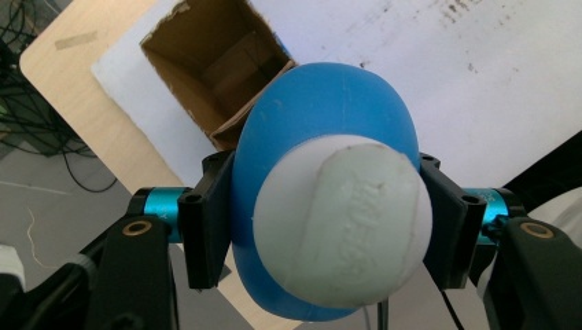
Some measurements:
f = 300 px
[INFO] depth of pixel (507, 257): 6.7cm
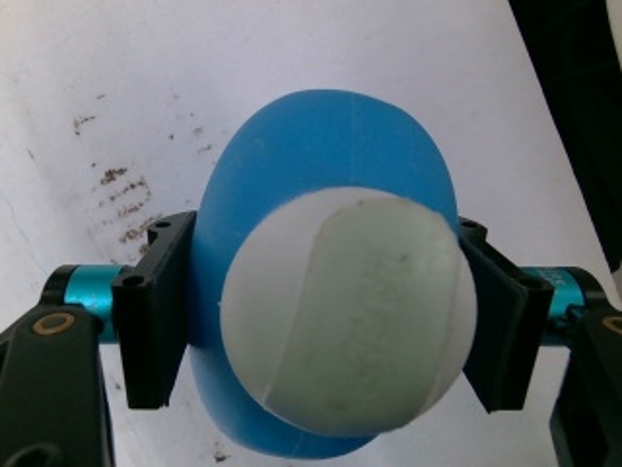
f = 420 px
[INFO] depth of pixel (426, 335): 6.2cm
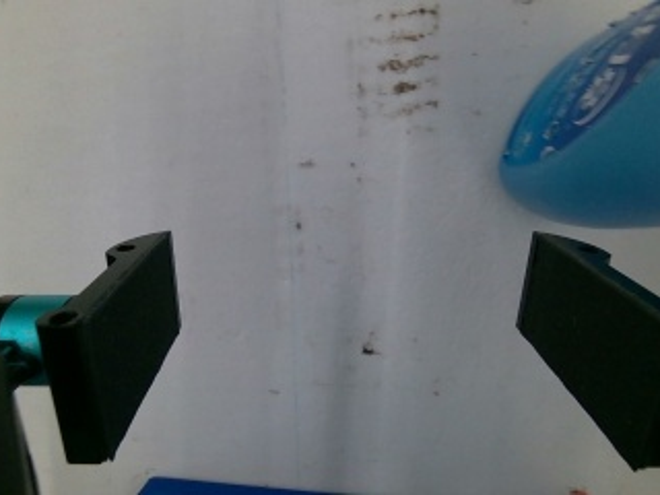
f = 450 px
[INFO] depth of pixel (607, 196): 14.5cm
